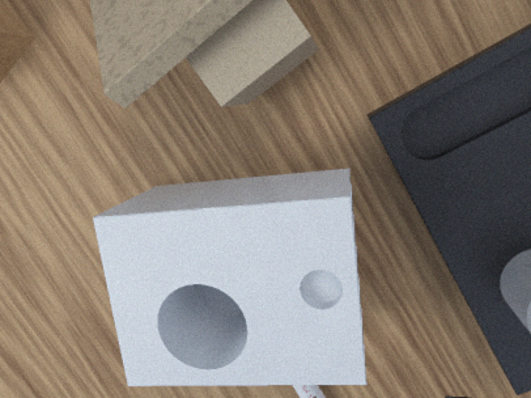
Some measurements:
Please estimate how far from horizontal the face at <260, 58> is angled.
approx. 0 degrees
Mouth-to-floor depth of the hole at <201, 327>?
approx. 5 cm
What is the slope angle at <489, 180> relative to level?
approx. 0 degrees
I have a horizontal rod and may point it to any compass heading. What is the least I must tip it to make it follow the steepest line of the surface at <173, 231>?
approx. 0 degrees
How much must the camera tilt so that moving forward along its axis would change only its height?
approx. 17 degrees
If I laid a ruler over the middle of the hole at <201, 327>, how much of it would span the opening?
approx. 4 cm
